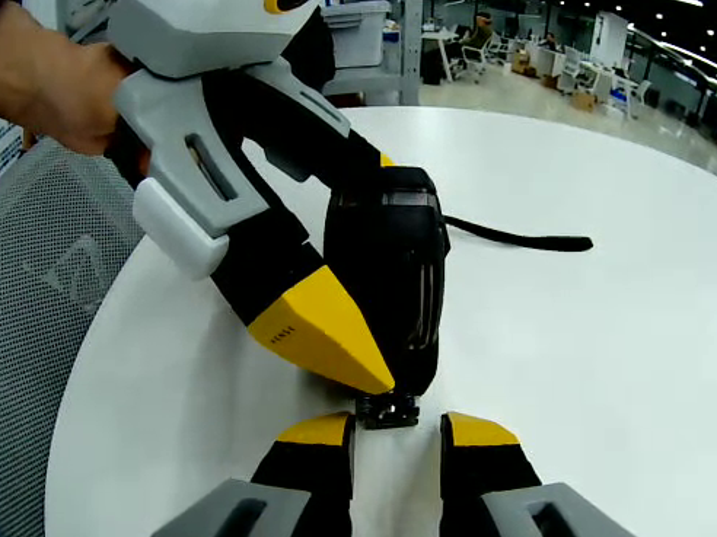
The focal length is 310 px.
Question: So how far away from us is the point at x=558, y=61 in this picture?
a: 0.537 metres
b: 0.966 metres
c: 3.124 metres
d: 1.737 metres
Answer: c

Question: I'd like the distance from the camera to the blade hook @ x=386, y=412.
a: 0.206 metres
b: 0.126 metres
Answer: b

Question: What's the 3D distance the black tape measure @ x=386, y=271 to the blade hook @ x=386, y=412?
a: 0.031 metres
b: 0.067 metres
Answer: b

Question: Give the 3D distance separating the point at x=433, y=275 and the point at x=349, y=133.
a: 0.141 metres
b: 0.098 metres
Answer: b

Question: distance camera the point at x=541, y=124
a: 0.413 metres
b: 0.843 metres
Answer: a

